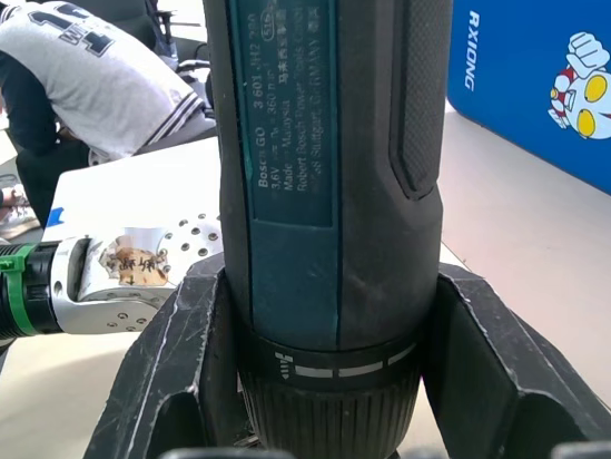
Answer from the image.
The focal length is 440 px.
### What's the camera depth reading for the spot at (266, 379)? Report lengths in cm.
8

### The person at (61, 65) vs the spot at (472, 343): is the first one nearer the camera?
Nope

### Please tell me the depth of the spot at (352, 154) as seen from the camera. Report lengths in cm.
6

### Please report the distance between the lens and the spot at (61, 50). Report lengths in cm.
115

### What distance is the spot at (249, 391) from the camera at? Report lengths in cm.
8

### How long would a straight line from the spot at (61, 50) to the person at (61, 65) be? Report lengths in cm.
4

